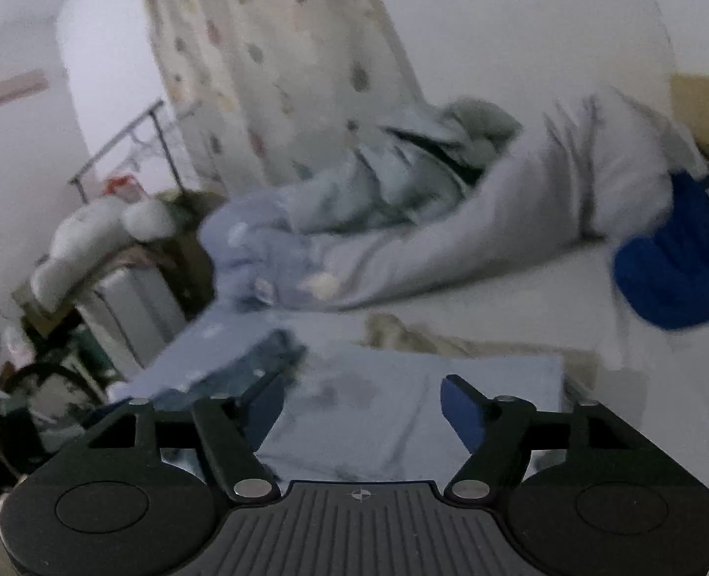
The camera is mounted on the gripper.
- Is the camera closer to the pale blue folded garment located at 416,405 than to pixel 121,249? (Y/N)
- Y
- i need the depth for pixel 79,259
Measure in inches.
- 46.7 in
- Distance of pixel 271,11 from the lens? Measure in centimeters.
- 112.1 cm
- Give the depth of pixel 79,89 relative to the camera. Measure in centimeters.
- 162.7 cm
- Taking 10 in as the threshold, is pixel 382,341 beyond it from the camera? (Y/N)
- Y
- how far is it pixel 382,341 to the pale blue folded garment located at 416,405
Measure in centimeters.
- 21.8 cm
